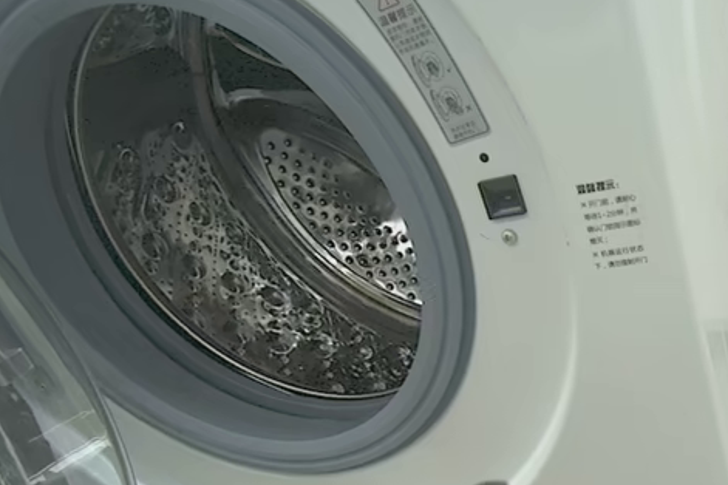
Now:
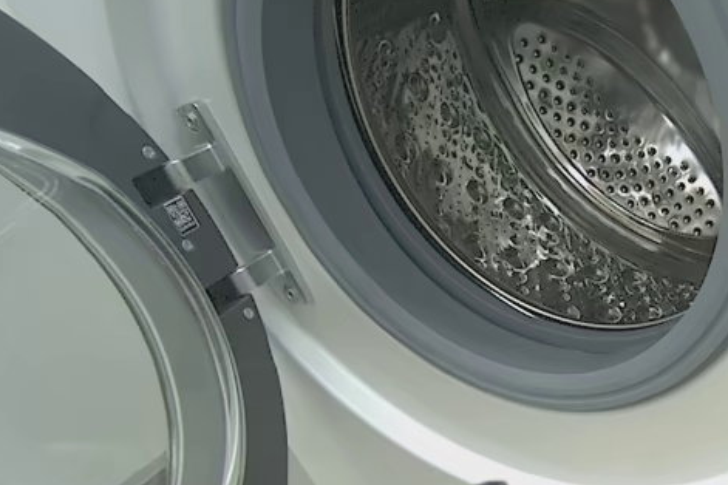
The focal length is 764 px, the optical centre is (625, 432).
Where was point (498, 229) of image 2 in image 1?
[257, 316]
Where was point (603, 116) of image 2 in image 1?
[354, 209]
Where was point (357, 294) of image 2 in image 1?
[104, 383]
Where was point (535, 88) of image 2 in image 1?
[286, 186]
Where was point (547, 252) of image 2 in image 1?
[309, 334]
